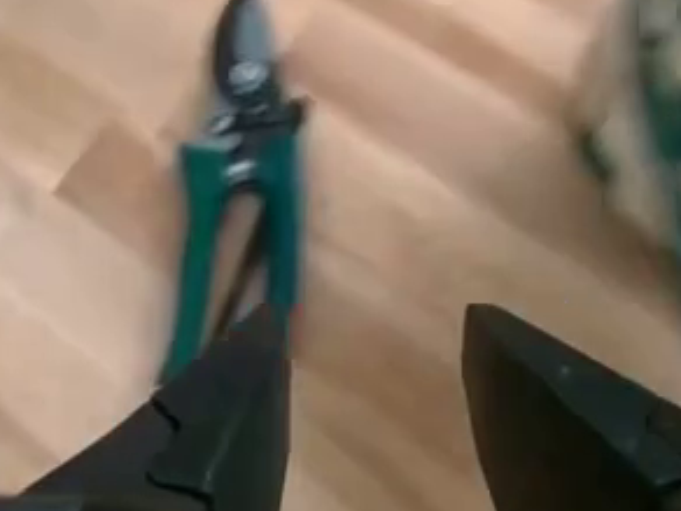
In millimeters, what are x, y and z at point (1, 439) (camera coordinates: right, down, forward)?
(-129, 70, 288)

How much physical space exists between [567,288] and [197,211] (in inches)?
5.62

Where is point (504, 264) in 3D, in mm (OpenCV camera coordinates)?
(62, 3, 290)

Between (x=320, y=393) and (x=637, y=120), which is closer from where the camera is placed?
(x=637, y=120)

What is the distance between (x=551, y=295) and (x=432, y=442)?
70mm

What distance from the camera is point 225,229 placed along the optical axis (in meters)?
0.30

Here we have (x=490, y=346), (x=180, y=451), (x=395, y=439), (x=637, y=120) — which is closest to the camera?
(x=180, y=451)

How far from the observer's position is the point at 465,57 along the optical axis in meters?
0.30

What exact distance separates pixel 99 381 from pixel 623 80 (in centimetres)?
21.3

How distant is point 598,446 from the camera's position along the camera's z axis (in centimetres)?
6.9

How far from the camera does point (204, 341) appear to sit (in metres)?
0.28

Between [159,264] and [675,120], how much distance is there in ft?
0.64

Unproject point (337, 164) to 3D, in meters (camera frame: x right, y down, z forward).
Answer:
(-0.002, -0.037, 0.300)

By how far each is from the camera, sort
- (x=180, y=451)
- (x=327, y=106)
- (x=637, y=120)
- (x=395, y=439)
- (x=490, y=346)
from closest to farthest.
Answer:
(x=180, y=451)
(x=490, y=346)
(x=637, y=120)
(x=395, y=439)
(x=327, y=106)

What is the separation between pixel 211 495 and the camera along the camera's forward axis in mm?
59

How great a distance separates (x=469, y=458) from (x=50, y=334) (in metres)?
0.17

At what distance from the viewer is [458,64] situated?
0.998 ft

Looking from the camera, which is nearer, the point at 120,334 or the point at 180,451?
the point at 180,451

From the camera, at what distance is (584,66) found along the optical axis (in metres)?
0.30

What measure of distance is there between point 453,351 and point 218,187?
108mm

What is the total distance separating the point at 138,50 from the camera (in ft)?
1.02

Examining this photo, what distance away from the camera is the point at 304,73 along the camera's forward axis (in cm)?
30.7

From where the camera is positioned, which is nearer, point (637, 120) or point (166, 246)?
point (637, 120)
